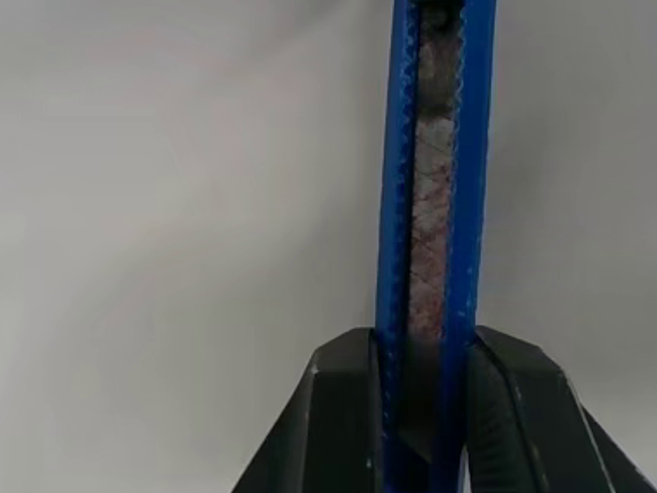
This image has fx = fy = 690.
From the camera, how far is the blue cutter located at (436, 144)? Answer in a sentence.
The blue cutter located at (436, 144) lies at roughly 9 cm from the camera.
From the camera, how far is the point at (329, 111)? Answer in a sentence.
The point at (329, 111) lies at roughly 10 cm from the camera.
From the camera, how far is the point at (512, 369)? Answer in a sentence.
The point at (512, 369) lies at roughly 8 cm from the camera.
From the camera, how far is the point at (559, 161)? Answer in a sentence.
The point at (559, 161) lies at roughly 10 cm from the camera.
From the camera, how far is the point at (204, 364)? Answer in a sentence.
The point at (204, 364) lies at roughly 11 cm from the camera.
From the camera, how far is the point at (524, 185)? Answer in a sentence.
The point at (524, 185) lies at roughly 10 cm from the camera.
